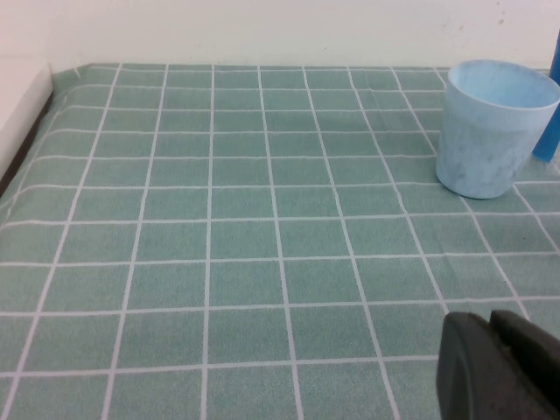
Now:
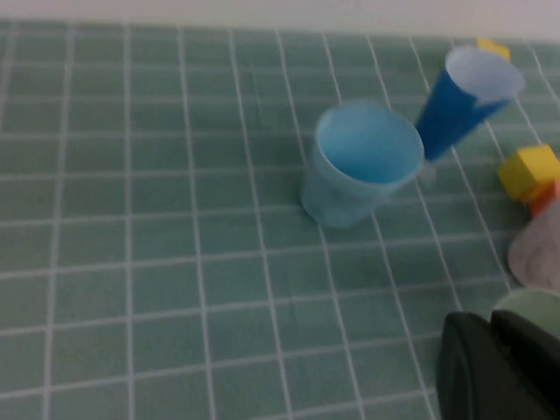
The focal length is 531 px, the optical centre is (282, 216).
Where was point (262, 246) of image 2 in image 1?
[404, 210]
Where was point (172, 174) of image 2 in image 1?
[309, 158]
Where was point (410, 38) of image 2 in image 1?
hidden
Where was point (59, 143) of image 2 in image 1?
[207, 137]
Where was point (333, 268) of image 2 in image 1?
[484, 231]
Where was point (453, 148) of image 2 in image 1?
out of view
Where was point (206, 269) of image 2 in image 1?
[351, 226]
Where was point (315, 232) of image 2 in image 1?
[458, 203]
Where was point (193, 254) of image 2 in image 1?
[336, 214]
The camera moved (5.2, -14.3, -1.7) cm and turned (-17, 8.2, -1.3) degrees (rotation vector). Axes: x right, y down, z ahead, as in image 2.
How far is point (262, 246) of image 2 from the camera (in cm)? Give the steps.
Same point in image 1: (404, 210)
Lens distortion: small
With the camera's turn undone = (404, 210) rotated by (17, -8.2, 1.3) degrees = (331, 51)
Parallax in y = 51 − 246 = -195 px
Pixels from centre = 51 − 216 = -165 px
Depth = (focal length × move down − pixels from centre × move ahead) ÷ parallax = (531 × (-14.3) − (-165) × (-1.7)) ÷ (-195) = (-7593.3 − 280.5) ÷ (-195) = -7873.8 ÷ (-195) = 40.4 cm
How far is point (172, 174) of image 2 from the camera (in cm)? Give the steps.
Same point in image 1: (309, 158)
Lens distortion: small
With the camera's turn undone = (309, 158) rotated by (17, -8.2, 1.3) degrees = (235, -13)
Parallax in y = -13 − 174 = -187 px
Pixels from centre = -13 − 216 = -229 px
Depth = (focal length × move down − pixels from centre × move ahead) ÷ parallax = (531 × (-14.3) − (-229) × (-1.7)) ÷ (-187) = (-7593.3 − 389.3) ÷ (-187) = -7982.6 ÷ (-187) = 42.7 cm
